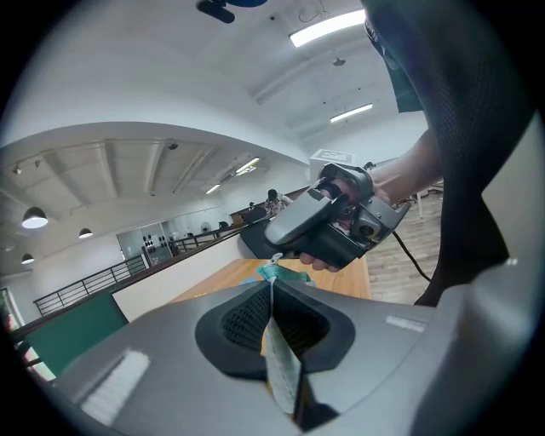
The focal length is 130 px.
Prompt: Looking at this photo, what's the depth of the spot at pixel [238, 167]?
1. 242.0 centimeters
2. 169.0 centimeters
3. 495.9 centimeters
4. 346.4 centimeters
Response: 3

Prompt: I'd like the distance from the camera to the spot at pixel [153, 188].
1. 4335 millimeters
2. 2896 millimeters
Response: 1

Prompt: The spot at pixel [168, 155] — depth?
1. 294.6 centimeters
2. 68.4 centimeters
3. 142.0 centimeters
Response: 1

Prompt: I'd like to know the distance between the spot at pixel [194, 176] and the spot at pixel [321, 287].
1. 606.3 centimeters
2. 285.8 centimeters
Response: 1

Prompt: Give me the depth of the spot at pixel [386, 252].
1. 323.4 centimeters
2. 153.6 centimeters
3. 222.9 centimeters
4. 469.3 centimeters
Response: 2

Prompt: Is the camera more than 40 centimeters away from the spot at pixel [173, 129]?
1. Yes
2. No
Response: 1

